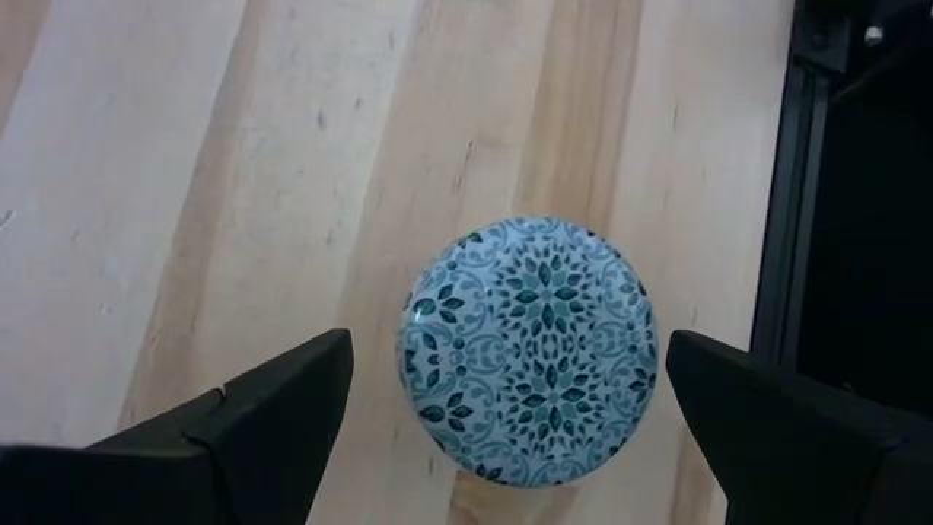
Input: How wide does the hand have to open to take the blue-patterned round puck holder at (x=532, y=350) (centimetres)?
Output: approximately 5.8 centimetres
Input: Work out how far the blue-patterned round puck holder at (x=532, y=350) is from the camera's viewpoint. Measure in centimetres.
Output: approximately 10.0 centimetres
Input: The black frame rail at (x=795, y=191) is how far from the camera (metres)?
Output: approximately 0.172 metres
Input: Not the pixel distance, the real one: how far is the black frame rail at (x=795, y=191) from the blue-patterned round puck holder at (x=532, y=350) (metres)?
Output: approximately 0.137 metres
